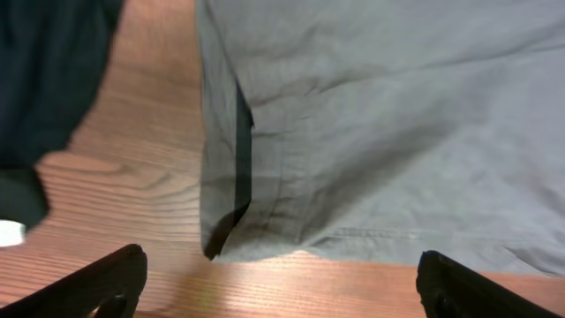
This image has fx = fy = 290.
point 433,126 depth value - 26.0 cm.
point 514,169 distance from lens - 27.9 cm.
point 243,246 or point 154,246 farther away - Point 154,246.
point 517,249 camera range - 31.4 cm.
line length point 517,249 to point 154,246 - 39.4 cm.
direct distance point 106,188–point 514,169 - 39.4 cm.
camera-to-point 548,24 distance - 23.2 cm.
